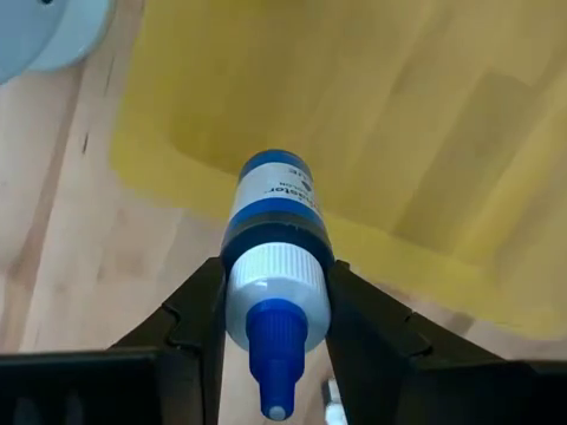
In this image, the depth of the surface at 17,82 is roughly 0.23m.
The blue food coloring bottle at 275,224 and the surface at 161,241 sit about 0.19m from each other.
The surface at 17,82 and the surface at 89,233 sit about 0.11m from each other.
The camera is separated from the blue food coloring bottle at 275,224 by 0.10m.
